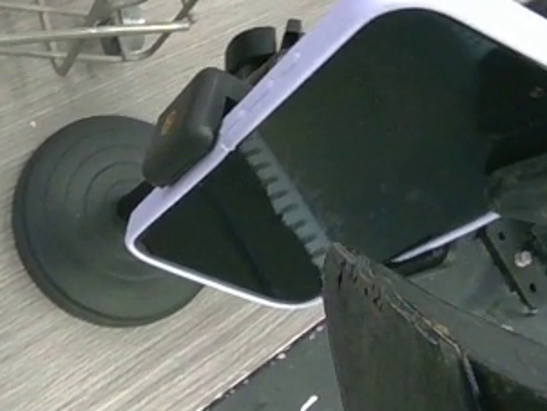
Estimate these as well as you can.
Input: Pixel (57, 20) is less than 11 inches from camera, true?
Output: no
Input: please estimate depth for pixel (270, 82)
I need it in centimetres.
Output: 17.6 centimetres
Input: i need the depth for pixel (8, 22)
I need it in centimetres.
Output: 36.5 centimetres
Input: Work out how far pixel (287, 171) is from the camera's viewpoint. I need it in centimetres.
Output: 19.8 centimetres
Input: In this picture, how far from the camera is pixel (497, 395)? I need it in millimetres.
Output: 80 millimetres
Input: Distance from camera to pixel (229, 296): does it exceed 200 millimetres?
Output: yes
